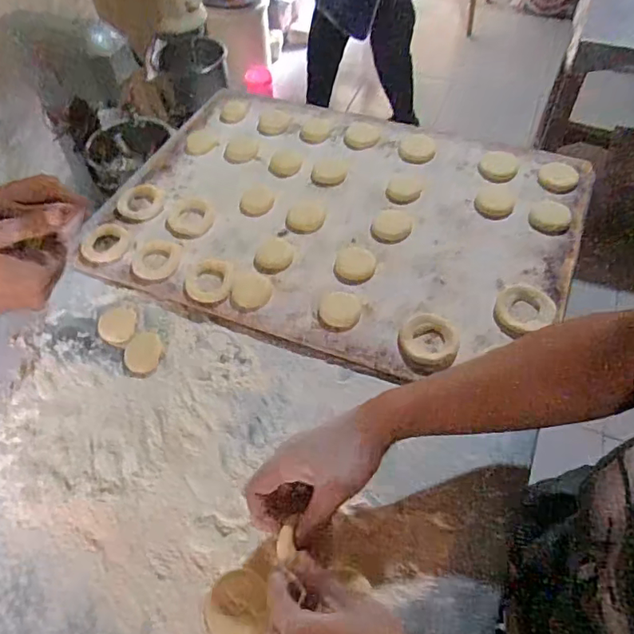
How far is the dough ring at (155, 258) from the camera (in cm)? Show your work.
Edges: (131, 261), (180, 261)
Actual size: about 6.3 cm
Size in pixels = 180 - 131 = 49 px
Focal length: about 530 px
Distance = focal length * actual size / size in pixels = 530 * 6.3 / 49 = 68.1 cm
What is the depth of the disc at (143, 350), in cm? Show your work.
Edges: (143, 330), (143, 376)
Actual size: about 5.4 cm
Size in pixels = 376 - 330 = 46 px
Distance = focal length * actual size / size in pixels = 530 * 5.4 / 46 = 62.2 cm
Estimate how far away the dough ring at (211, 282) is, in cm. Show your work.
Edges: (184, 282), (231, 282)
Actual size: about 5.9 cm
Size in pixels = 231 - 184 = 47 px
Distance = focal length * actual size / size in pixels = 530 * 5.9 / 47 = 66.5 cm
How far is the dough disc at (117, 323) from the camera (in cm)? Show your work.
Edges: (97, 324), (137, 324)
Actual size: about 4.8 cm
Size in pixels = 137 - 97 = 40 px
Distance = focal length * actual size / size in pixels = 530 * 4.8 / 40 = 63.6 cm
